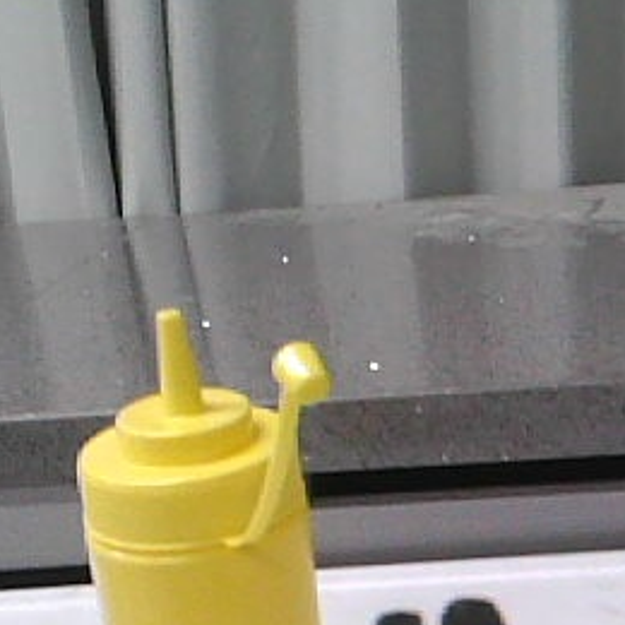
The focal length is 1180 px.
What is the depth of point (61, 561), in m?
0.617
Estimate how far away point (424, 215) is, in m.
1.097
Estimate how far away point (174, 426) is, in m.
0.320
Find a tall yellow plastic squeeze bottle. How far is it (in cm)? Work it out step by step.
Location: (198, 537)
Endpoints: (103, 608), (314, 610)
Size in the image = sqrt((314 - 103)**2 + (610 - 608)**2) = 211 px
True size ~ 5.8 cm
Distance from the camera = focal length * true size / size in the image = 1180 * 5.8 / 211 = 32.4 cm
